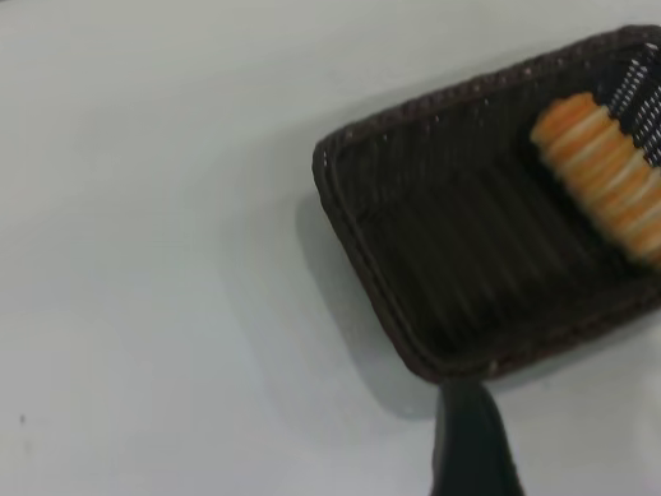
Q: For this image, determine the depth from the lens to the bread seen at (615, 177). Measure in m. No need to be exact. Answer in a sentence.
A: The distance between the lens and the bread seen at (615, 177) is 0.58 metres.
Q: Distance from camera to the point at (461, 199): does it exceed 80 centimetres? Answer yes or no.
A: No.
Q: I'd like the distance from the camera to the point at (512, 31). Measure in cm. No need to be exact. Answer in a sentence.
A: In camera coordinates, the point at (512, 31) has a depth of 71 centimetres.
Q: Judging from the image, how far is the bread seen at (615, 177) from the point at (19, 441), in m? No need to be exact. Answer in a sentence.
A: A string stretched from the bread seen at (615, 177) to the point at (19, 441) would measure 0.46 metres.
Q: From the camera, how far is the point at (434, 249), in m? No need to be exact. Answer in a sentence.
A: The point at (434, 249) appears at a camera distance of 0.60 metres.
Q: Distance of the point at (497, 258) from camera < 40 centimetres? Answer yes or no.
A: No.
